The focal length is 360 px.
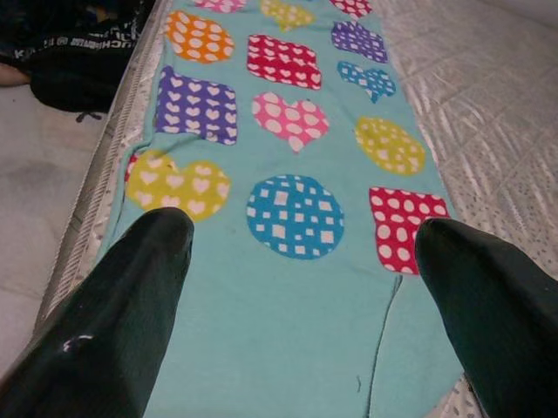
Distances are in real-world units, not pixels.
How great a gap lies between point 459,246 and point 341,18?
2.835 ft

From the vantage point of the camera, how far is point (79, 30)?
35.18 inches

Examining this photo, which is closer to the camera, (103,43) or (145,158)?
(145,158)

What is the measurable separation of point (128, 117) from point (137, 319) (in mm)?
446

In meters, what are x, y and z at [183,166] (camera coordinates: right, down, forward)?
(-0.124, -0.053, 0.441)

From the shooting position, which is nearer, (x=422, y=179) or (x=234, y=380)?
(x=234, y=380)

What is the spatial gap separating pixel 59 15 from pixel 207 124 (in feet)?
2.427

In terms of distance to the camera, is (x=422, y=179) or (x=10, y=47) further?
(x=10, y=47)

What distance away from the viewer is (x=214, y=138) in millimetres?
482

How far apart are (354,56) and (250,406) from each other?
0.674 meters

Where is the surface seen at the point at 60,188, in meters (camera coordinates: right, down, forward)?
(-0.510, -0.047, 0.809)

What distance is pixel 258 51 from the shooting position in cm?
63.2

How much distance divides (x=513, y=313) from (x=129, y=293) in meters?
0.069

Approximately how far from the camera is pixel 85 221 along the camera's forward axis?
1.221 ft

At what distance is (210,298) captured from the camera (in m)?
0.359

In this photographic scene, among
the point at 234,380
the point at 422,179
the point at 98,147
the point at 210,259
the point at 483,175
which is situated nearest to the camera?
the point at 234,380

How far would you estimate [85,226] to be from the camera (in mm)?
369

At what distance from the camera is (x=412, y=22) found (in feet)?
3.144

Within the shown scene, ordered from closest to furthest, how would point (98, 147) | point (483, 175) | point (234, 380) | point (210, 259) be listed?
point (234, 380)
point (210, 259)
point (98, 147)
point (483, 175)

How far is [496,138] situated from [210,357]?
0.707 m

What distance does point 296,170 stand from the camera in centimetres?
49.9

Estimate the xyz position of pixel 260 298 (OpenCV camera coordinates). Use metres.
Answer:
(-0.024, 0.095, 0.376)

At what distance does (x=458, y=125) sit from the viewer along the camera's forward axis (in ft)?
2.328
